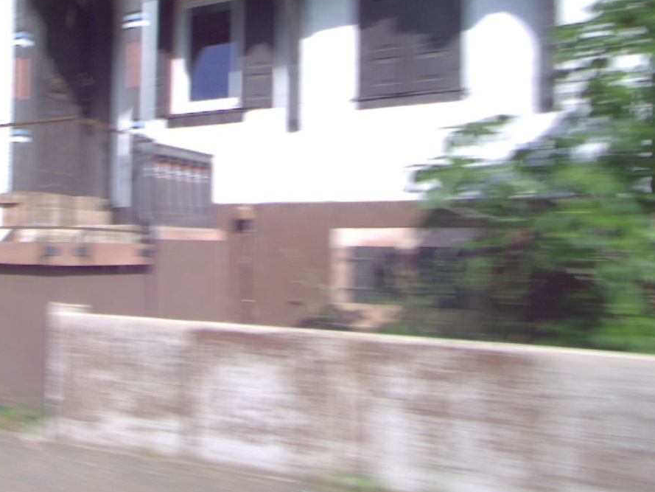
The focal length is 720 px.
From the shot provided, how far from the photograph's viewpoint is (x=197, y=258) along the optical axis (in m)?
7.30

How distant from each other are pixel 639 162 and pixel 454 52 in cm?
268

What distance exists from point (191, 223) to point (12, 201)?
1839 mm

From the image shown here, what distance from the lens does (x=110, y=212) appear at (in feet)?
26.8

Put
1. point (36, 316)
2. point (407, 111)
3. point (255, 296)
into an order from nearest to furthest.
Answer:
point (36, 316) → point (407, 111) → point (255, 296)

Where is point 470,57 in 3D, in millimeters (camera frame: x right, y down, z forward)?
(1268, -1643, 6862)

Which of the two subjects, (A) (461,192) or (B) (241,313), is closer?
(A) (461,192)

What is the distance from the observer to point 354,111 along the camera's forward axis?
7331mm

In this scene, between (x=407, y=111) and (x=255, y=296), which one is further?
(x=255, y=296)

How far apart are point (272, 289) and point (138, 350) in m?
3.12

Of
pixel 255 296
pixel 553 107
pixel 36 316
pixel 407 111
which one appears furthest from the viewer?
pixel 255 296

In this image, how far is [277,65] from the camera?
25.0 ft

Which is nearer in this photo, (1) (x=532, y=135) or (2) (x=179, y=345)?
(2) (x=179, y=345)

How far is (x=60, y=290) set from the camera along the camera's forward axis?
5.44 meters

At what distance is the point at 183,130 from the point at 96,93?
1.13m

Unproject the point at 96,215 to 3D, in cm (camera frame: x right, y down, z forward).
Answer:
(-251, -32, 762)

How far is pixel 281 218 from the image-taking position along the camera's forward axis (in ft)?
24.7

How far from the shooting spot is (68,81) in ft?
25.9

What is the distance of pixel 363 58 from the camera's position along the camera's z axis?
7.29 metres

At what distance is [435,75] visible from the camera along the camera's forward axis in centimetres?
699

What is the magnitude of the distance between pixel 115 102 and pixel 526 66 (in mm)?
4544

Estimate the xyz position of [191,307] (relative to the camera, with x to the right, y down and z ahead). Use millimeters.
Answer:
(-1376, 605, 7228)

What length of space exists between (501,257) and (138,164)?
312 centimetres
